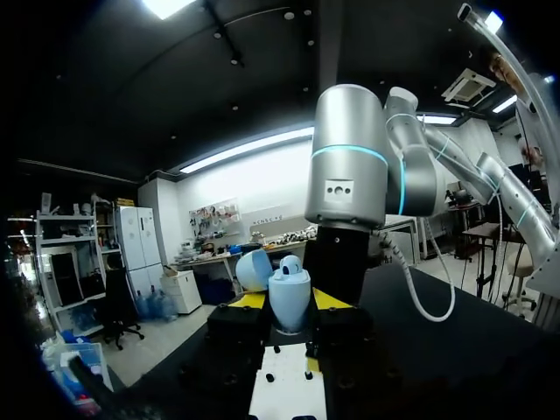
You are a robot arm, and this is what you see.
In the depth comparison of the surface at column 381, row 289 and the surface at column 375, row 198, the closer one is the surface at column 375, row 198.
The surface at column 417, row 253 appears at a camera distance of 2.3 metres.
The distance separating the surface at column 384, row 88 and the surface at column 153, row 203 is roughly 5.2 metres.
